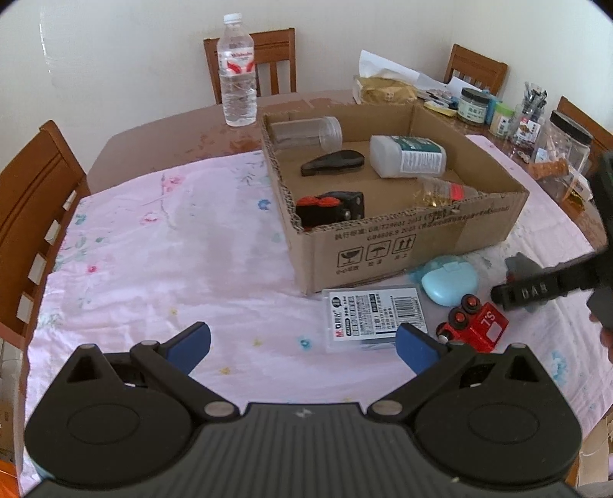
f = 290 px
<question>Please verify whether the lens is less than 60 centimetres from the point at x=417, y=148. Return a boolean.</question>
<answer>true</answer>
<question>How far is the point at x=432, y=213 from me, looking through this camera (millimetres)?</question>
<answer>roughly 201 millimetres</answer>
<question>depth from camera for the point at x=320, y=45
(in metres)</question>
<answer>roughly 1.029 metres</answer>
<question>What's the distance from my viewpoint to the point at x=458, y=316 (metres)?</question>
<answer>roughly 0.190 metres</answer>
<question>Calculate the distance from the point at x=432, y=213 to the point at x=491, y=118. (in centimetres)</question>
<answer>roughly 54.4 centimetres</answer>
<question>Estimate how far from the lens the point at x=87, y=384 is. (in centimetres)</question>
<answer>roughly 5.6 centimetres</answer>
